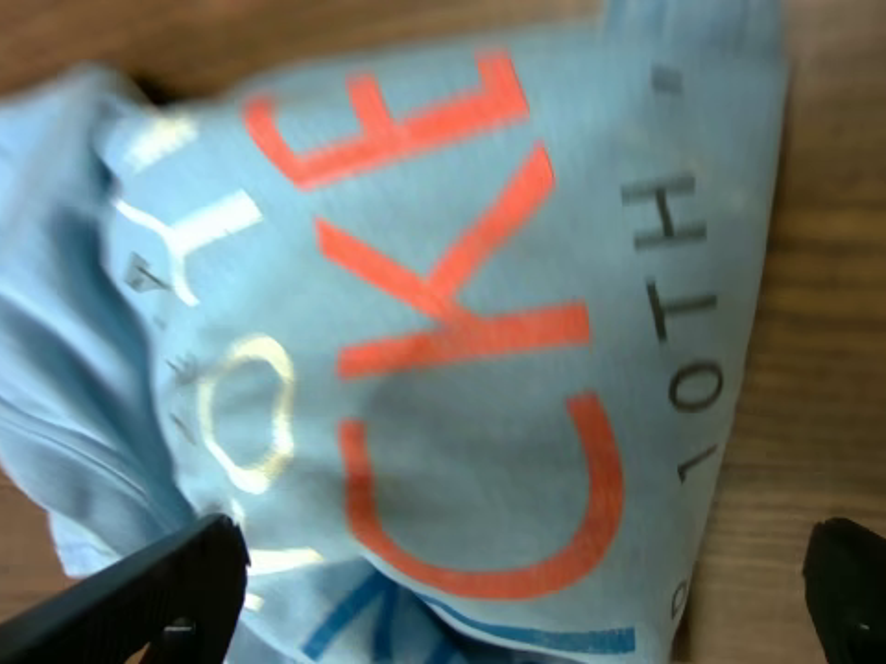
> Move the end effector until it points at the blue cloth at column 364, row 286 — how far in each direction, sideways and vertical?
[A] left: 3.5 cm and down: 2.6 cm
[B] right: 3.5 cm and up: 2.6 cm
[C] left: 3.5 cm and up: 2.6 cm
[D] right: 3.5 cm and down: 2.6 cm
C
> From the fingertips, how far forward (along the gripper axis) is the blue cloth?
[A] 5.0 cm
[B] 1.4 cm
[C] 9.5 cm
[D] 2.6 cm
A
